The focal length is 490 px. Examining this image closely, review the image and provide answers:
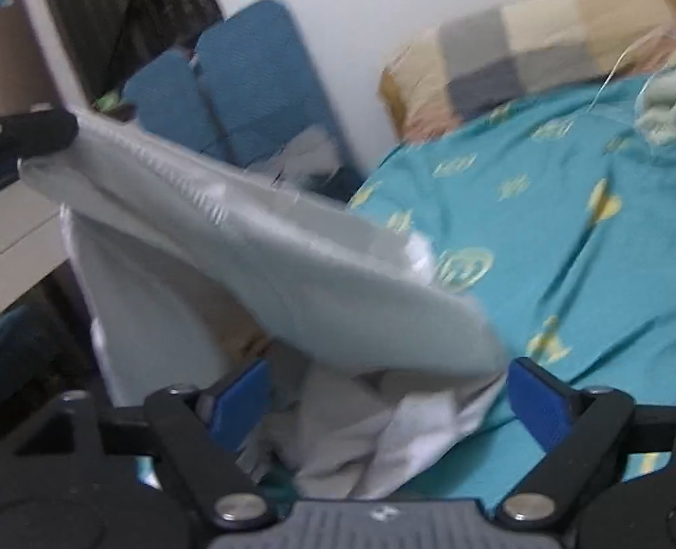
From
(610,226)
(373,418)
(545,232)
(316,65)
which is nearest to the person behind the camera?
(373,418)

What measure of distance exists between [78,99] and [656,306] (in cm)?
230.8

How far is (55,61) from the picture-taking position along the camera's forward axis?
184.0 cm

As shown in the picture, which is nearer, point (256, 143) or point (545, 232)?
point (545, 232)

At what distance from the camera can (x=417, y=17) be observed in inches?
47.87

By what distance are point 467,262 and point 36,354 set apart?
1.678 meters

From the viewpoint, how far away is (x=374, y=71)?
1.350 meters

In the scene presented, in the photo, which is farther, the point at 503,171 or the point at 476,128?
the point at 476,128

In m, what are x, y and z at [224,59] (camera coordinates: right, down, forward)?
(-0.376, -0.680, 1.445)

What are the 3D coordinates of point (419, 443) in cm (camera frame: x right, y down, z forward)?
(4.7, 10.1, 27.9)

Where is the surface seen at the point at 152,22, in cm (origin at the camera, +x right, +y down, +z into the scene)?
(-73.6, -95.0, 162.5)

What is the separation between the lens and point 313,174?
120.9 cm

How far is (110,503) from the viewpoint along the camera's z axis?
0.056 meters

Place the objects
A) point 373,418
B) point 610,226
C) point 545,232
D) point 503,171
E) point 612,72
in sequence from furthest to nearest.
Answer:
point 612,72 > point 503,171 > point 545,232 > point 610,226 > point 373,418

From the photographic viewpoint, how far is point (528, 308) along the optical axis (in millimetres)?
394

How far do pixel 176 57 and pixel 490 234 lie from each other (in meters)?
1.323

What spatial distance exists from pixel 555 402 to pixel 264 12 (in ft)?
4.995

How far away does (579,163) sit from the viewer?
61.4cm

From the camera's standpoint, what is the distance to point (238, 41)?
1408mm

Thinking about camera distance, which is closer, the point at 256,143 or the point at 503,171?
the point at 503,171

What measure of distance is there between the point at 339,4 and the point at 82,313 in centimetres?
125.8

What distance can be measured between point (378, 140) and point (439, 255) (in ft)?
3.172

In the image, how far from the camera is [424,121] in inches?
41.58
